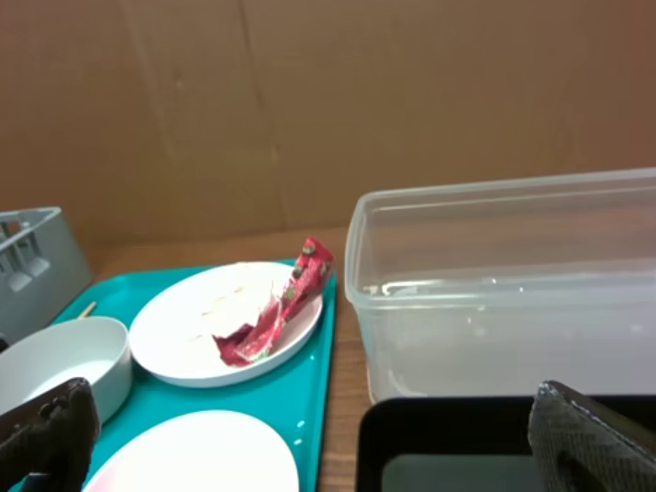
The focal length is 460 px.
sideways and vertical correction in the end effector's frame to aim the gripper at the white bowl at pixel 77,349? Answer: Left by 0.217 metres, then down by 0.195 metres
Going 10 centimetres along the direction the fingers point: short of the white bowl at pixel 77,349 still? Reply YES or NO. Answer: YES
